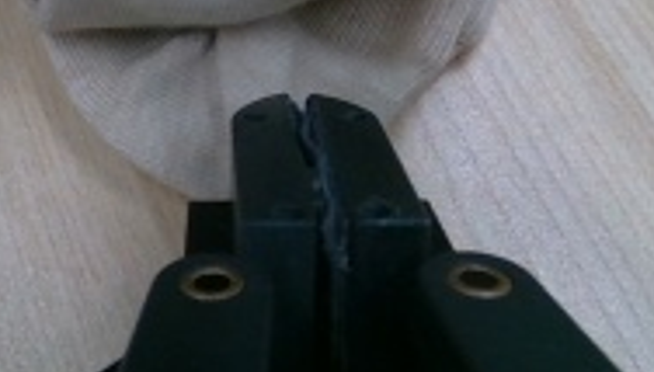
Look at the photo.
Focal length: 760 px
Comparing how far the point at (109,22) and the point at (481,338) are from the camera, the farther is the point at (109,22).
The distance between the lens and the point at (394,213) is 6.7 cm.
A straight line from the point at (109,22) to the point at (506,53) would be 6.4 cm long.
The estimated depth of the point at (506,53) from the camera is 12.6 cm.
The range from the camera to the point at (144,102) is 10.4 cm.
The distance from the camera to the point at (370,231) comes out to 6.6 cm.
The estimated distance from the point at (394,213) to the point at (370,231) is 0.3 cm.
